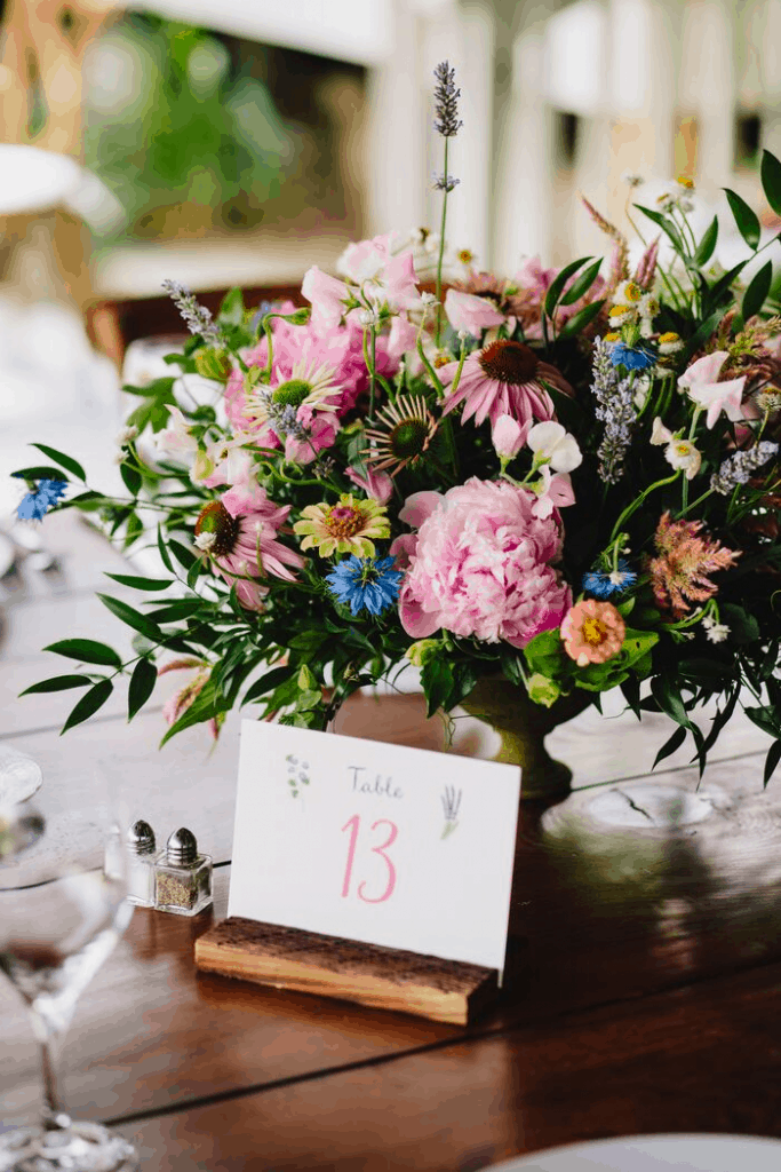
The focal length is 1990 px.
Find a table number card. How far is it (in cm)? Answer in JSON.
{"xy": [374, 842], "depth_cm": 97.5}
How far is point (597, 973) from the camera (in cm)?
99.3
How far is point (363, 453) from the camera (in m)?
1.05
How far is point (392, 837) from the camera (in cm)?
97.0
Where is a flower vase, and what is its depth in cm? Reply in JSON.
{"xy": [526, 733], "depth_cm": 114.6}
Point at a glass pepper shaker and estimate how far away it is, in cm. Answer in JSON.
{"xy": [183, 876], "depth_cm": 104.0}
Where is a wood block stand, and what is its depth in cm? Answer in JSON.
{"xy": [345, 969], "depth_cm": 96.5}
